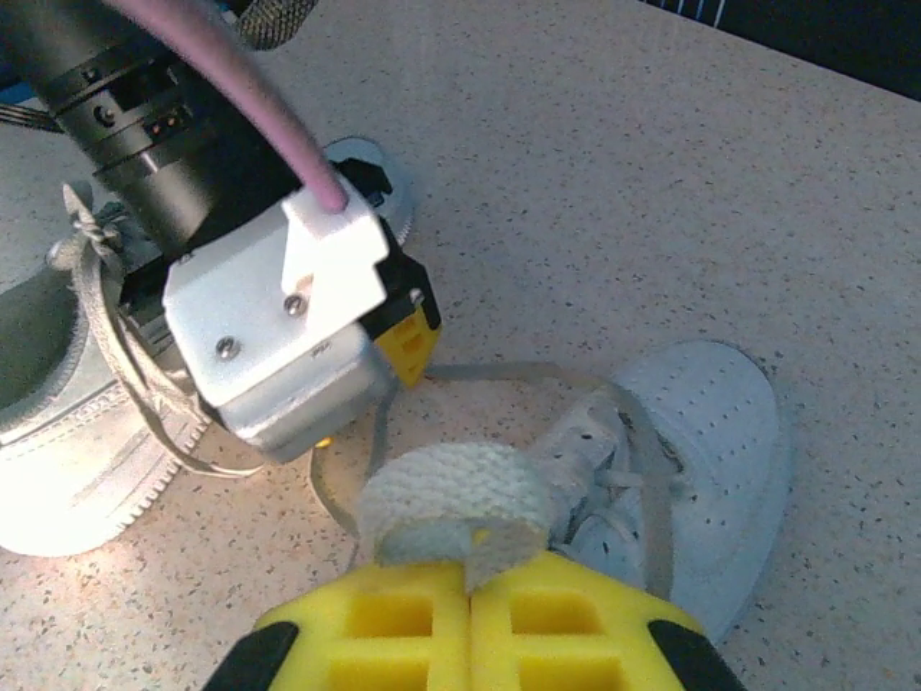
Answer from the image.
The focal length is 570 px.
the tongue at (454, 497) side-to-side offset (cm) = left 0.2
the tongue at (454, 497) above/below tool axis (wrist cam) (cm) = up 2.7
